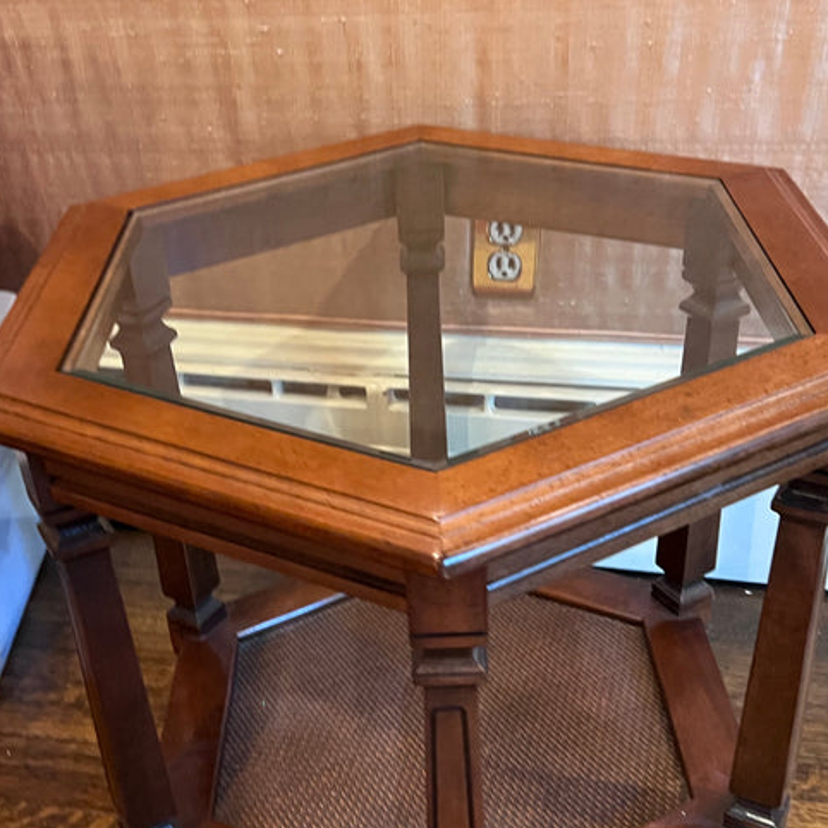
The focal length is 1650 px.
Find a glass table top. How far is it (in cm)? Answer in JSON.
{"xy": [433, 298], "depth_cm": 129.6}
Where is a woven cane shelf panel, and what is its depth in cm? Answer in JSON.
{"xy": [373, 746], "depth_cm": 141.9}
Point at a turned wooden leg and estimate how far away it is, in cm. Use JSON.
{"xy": [456, 815], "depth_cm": 111.6}
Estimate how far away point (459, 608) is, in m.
1.007
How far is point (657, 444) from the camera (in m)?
1.016
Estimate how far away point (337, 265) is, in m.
1.317
